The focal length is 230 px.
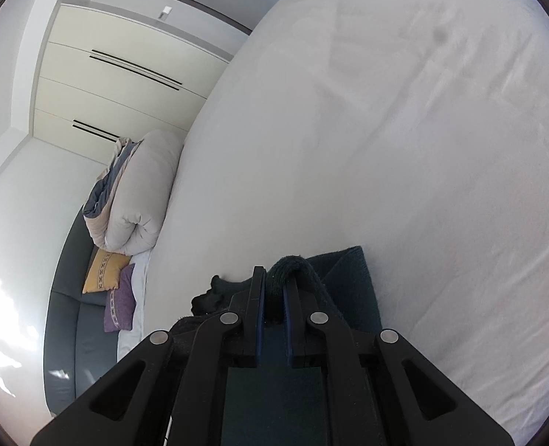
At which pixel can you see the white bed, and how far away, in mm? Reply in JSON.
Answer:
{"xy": [390, 143], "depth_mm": 176}

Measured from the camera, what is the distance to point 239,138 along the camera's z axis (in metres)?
0.48

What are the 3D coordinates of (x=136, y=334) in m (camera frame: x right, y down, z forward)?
(-0.790, 0.638, 1.022)

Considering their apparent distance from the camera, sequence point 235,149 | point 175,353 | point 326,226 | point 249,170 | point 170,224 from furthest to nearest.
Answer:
1. point 170,224
2. point 235,149
3. point 249,170
4. point 326,226
5. point 175,353

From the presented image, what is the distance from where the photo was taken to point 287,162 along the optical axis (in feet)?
0.99

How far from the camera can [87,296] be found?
1.25 metres

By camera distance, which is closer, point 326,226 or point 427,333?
point 427,333

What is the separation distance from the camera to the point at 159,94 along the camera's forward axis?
1689mm

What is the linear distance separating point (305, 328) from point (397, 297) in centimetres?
10.0

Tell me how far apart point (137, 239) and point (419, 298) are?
1351 mm

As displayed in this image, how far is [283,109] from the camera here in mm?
353

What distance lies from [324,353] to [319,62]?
0.39 metres

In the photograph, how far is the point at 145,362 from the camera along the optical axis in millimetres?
54

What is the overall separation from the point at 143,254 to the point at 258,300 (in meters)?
1.46

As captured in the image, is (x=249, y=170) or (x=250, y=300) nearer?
(x=250, y=300)

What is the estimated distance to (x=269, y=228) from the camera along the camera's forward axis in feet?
0.96

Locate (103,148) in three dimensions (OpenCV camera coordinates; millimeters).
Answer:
(-1934, -834, 1942)

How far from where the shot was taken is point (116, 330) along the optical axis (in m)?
1.17
